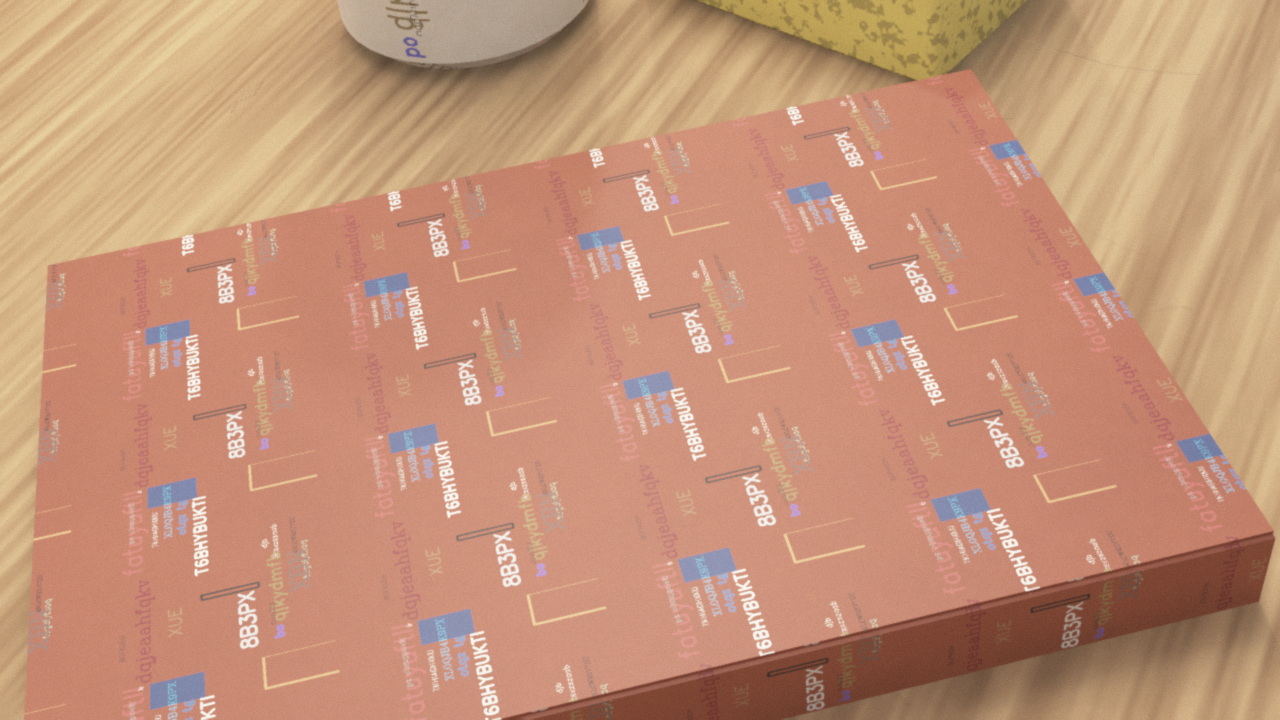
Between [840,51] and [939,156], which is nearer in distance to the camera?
[939,156]

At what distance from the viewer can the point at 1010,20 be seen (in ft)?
1.600

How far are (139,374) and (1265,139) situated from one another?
0.288 meters

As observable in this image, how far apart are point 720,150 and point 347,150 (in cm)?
11.4

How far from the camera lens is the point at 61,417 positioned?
37.6 centimetres

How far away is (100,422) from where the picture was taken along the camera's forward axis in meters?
0.374

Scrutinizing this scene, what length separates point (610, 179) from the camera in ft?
1.373

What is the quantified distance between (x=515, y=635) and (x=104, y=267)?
160 mm

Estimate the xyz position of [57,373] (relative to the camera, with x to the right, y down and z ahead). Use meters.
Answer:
(-0.133, 0.003, 0.387)

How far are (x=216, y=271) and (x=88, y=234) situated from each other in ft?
0.227

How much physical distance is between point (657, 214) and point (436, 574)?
0.379ft

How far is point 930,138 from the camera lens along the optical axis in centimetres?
41.8

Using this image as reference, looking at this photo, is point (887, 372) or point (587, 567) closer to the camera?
point (587, 567)

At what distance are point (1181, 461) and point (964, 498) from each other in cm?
4.4

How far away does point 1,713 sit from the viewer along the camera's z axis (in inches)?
13.59

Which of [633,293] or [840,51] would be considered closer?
[633,293]

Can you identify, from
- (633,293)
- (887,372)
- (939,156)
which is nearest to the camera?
(887,372)

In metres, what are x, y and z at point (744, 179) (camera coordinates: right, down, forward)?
(0.026, -0.044, 0.414)

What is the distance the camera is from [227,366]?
383mm

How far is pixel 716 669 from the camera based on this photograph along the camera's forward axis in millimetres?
312

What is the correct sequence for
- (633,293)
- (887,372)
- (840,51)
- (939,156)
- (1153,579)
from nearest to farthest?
(1153,579)
(887,372)
(633,293)
(939,156)
(840,51)

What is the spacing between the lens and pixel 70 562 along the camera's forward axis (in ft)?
1.132

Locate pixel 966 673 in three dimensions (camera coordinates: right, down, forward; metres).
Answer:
(0.064, 0.061, 0.330)
